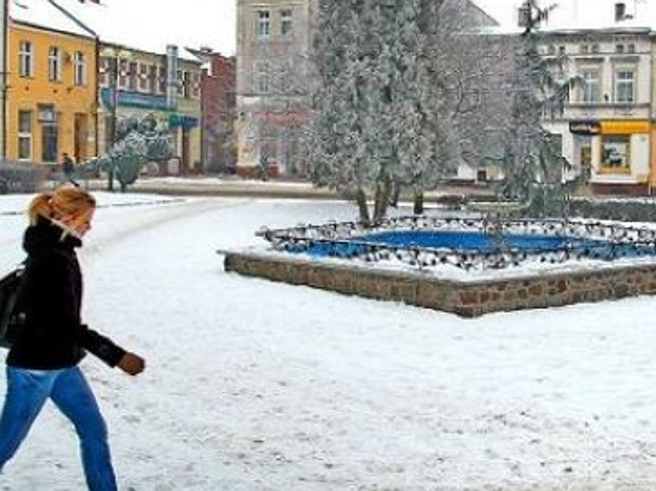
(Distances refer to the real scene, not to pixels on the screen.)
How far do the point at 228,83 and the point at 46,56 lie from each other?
1877 cm

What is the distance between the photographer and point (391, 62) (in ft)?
76.8

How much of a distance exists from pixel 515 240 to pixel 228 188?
2354 cm

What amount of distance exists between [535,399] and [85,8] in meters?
48.4

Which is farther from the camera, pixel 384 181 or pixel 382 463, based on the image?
pixel 384 181

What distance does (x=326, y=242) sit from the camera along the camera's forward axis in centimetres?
1512

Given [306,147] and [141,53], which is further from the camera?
[141,53]

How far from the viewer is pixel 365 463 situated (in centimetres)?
689

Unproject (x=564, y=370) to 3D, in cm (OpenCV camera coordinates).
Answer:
(223, 119, 934)

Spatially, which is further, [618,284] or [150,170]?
[150,170]

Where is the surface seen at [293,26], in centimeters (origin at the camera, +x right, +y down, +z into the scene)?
(-159, -1045, 4802)

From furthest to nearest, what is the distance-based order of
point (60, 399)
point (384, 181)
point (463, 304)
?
point (384, 181) > point (463, 304) > point (60, 399)

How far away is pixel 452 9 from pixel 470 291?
23732mm

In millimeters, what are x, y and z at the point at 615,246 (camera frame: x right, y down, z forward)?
(4271, 26, 14571)

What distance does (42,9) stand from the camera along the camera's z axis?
47.4 m

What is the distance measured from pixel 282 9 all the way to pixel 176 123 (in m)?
10.8

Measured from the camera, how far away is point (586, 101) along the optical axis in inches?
1692

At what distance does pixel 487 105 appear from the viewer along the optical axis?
31.6m

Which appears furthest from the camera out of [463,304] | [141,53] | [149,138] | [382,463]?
[141,53]

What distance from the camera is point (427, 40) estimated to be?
2381 cm

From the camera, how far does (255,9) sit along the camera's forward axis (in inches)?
1953

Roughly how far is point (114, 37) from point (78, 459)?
47.5m

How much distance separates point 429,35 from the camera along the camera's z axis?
78.7 ft
